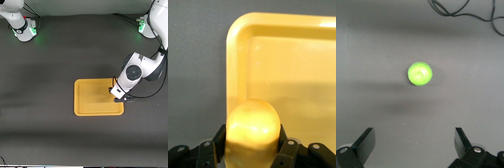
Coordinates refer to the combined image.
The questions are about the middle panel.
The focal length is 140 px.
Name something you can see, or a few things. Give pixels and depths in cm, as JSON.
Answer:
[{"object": "potato", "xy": [252, 131], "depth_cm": 12.2}]

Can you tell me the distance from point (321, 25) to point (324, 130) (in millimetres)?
167

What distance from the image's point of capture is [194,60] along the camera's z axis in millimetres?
214

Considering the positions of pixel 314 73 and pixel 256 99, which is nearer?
pixel 256 99

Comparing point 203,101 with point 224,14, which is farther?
point 203,101

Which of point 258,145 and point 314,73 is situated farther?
point 314,73

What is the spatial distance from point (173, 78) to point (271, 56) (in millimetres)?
158

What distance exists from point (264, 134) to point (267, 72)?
0.354 feet

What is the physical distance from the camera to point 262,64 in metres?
0.206

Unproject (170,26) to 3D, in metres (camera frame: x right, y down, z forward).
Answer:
(-0.120, -0.084, 0.208)

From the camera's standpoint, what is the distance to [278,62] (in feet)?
0.673

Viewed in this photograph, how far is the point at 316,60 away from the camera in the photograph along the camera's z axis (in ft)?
0.663

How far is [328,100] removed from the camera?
0.692 ft

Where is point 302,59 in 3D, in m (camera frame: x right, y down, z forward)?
(0.077, -0.037, 0.203)

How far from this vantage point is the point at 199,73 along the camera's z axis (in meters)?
0.218

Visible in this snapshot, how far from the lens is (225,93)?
22.1 cm

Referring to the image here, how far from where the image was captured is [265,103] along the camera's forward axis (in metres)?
0.145

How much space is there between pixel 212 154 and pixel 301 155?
6.7 cm
